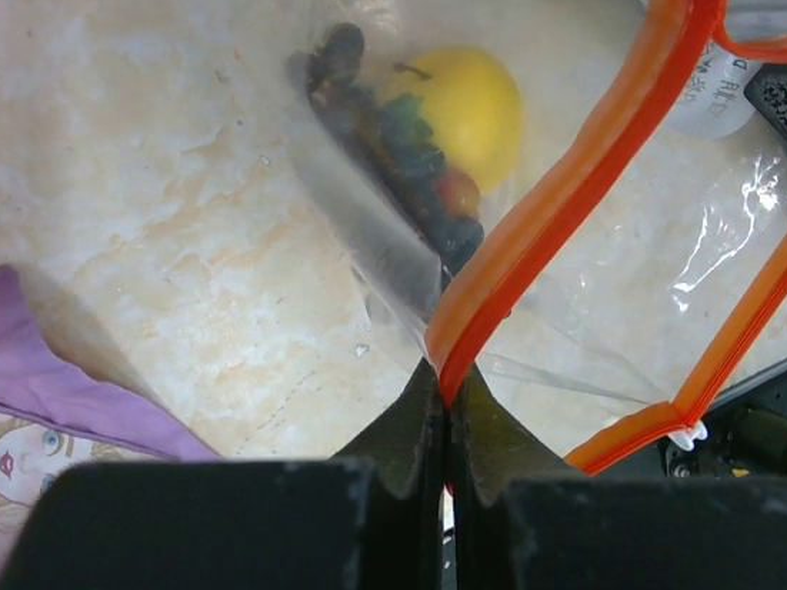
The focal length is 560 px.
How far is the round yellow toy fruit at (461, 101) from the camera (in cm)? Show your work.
Physical size: about 8.6 cm
Edge pixels: (415, 58), (517, 152)
Apparent size = sqrt((517 - 415)^2 + (152 - 58)^2) = 139 px
Distance = focal length * physical size / apparent size = 560 * 8.6 / 139 = 34.6 cm
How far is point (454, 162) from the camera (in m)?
0.331
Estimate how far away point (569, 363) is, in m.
0.439
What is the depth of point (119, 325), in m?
0.297
